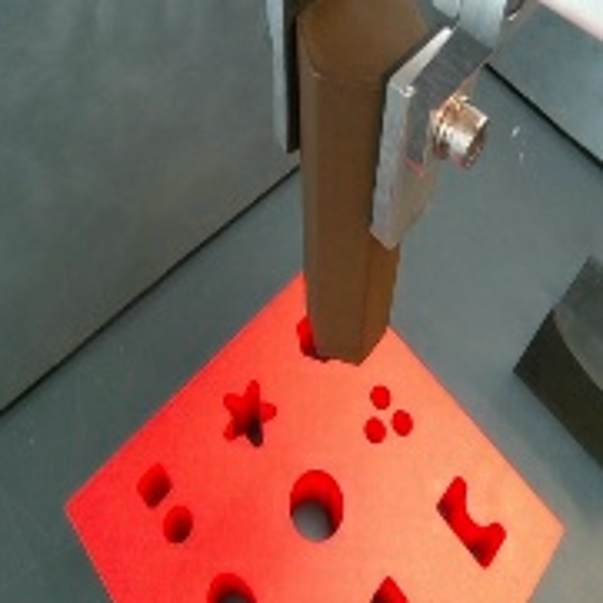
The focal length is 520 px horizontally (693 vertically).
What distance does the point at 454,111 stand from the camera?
113 mm

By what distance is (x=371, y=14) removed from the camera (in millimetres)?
135

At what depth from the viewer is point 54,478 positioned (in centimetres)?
38.4

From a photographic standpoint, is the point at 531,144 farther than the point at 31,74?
Yes

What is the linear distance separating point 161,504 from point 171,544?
20mm

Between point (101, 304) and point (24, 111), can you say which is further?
point (101, 304)

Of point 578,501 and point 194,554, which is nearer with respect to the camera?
point 194,554

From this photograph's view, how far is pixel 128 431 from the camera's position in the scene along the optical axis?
0.401m

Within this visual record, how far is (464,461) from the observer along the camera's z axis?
353mm

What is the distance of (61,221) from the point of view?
1.320 ft

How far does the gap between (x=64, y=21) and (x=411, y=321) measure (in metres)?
0.330

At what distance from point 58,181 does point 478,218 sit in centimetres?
37.7

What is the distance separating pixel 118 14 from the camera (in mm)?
408

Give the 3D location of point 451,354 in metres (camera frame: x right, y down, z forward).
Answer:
(0.128, 0.034, 0.444)

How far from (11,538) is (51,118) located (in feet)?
0.743

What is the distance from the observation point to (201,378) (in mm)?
369

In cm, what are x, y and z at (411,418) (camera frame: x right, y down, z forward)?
(7.7, 6.1, 36.5)

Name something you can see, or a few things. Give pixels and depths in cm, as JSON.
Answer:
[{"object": "peg", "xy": [348, 174], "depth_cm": 14.0}]
